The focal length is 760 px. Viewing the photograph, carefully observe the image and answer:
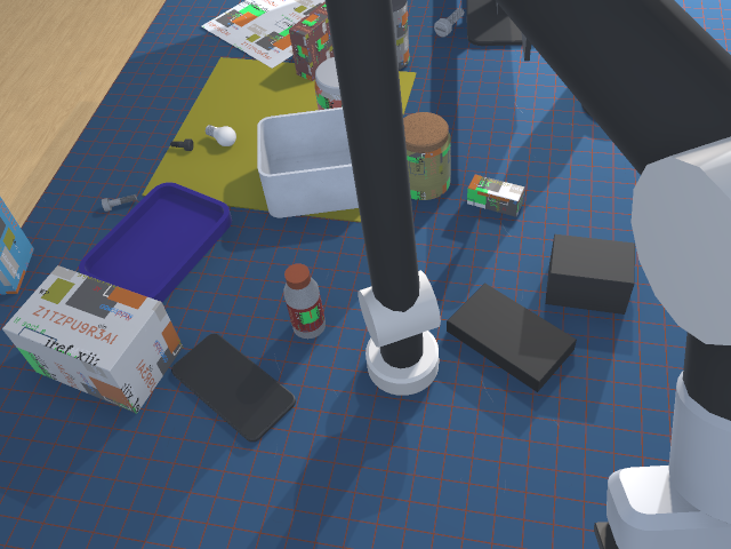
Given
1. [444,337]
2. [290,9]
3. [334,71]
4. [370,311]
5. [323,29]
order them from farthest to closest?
1. [290,9]
2. [323,29]
3. [334,71]
4. [444,337]
5. [370,311]

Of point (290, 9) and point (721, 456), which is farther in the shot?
point (290, 9)

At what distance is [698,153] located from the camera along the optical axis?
9.77 inches

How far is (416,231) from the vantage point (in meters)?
1.079

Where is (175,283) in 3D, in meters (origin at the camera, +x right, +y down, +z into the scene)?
(-0.261, 0.012, 1.042)

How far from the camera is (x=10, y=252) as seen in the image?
1.052 m

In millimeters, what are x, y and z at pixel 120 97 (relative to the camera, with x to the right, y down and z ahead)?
(-430, -310, 1331)

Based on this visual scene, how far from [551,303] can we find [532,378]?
130 mm

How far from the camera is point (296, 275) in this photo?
2.974 ft

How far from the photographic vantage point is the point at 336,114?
113.6 cm

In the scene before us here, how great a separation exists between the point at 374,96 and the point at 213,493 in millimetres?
489

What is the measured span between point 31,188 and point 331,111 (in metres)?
1.354

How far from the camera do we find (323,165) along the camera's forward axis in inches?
46.19

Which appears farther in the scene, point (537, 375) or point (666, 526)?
point (537, 375)

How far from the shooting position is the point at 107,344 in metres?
0.875

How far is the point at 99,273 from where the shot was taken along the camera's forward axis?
1070 mm

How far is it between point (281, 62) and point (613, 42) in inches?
44.62
